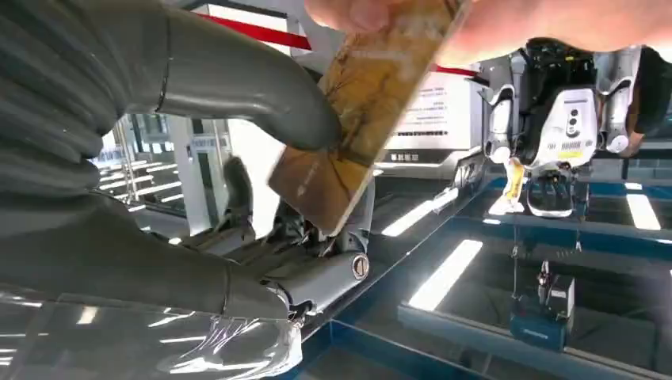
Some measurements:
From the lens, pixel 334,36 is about 125 cm away.
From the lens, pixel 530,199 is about 191 cm away.
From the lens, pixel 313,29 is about 127 cm away.
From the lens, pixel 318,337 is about 236 cm away.
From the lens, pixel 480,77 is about 315 cm away.
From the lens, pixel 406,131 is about 739 cm away.
